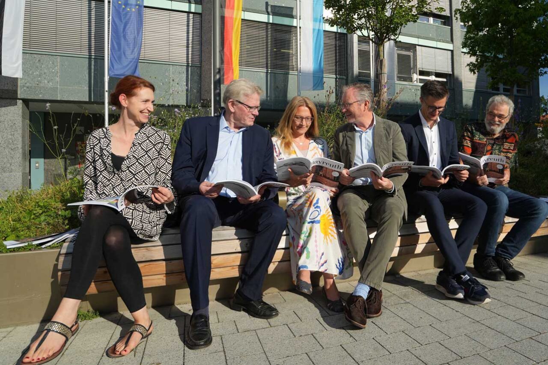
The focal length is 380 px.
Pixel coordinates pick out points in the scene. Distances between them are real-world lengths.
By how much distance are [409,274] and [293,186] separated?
1595 mm

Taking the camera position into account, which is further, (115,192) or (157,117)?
(157,117)

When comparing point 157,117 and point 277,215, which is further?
point 157,117

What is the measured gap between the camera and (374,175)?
3.01 metres

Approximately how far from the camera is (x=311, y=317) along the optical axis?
2.79 meters

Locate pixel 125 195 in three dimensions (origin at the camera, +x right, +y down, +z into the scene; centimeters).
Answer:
(-96, 8, 244)

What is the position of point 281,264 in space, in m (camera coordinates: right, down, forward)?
(0.06, 0.67, 3.08)

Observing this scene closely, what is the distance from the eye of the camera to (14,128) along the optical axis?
11.7 meters

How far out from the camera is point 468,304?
303 centimetres

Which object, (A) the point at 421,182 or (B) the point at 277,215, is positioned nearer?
(B) the point at 277,215

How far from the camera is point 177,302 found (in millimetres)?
3076

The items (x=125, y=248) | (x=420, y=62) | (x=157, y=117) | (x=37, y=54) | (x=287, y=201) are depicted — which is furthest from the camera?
(x=420, y=62)

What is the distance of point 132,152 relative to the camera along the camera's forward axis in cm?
283

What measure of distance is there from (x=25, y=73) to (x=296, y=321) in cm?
1282

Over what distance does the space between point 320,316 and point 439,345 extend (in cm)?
83

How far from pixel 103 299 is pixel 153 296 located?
1.21ft

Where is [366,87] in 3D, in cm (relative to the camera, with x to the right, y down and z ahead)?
(87, -90, 355)

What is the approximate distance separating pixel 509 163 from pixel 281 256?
2.78m

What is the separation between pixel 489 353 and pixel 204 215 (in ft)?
6.46

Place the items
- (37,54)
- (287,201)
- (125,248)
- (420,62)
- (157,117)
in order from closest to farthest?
1. (125,248)
2. (287,201)
3. (157,117)
4. (37,54)
5. (420,62)

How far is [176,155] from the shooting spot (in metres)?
3.06

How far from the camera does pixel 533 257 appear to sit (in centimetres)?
437

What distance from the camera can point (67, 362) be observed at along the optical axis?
7.30 ft
